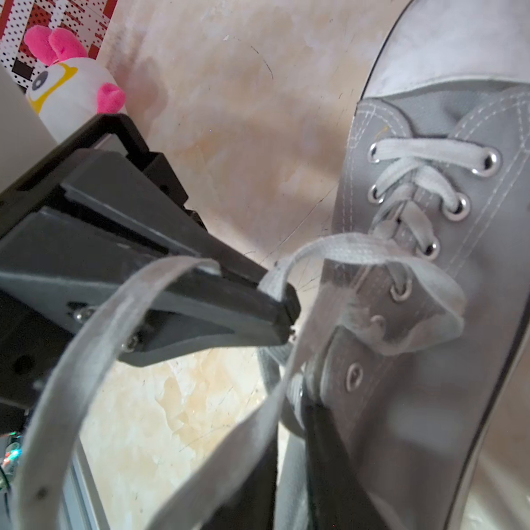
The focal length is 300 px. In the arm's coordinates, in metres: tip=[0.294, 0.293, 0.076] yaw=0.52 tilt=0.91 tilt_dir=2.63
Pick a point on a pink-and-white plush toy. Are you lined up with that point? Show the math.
Pink-and-white plush toy: pixel (74, 91)
Where the gripper would land, going straight down: (289, 429)
Error right in the image ≈ -0.243 m
Error up in the image ≈ 0.245 m
Image right, in the arm's axes = (cos(yaw), sin(yaw)) = (cos(0.52), sin(0.52)) = (0.868, 0.497)
Image up, in the arm's axes = (-sin(yaw), cos(yaw)) = (-0.497, 0.868)
Move = error right * image right + error up * image up = -0.243 * (0.868, 0.497) + 0.245 * (-0.497, 0.868) = (-0.333, 0.092) m
Goal = tip + move = (0.294, 0.293) + (-0.333, 0.092) = (-0.039, 0.385) m
Distance to move = sqrt((-0.333)^2 + 0.092^2) = 0.345 m
Lined up (within 0.02 m)? 0.345 >= 0.02, so no
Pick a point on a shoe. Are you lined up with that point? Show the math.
Shoe: pixel (460, 203)
Where the gripper would land, going straight down: (289, 429)
Error right in the image ≈ 0.055 m
Error up in the image ≈ 0.066 m
Image right, in the arm's axes = (cos(yaw), sin(yaw)) = (cos(0.52), sin(0.52)) = (0.868, 0.497)
Image up, in the arm's axes = (-sin(yaw), cos(yaw)) = (-0.497, 0.868)
Move = error right * image right + error up * image up = 0.055 * (0.868, 0.497) + 0.066 * (-0.497, 0.868) = (0.015, 0.085) m
Goal = tip + move = (0.294, 0.293) + (0.015, 0.085) = (0.309, 0.378) m
Distance to move = sqrt(0.015^2 + 0.085^2) = 0.086 m
Lined up (within 0.02 m)? 0.086 >= 0.02, so no
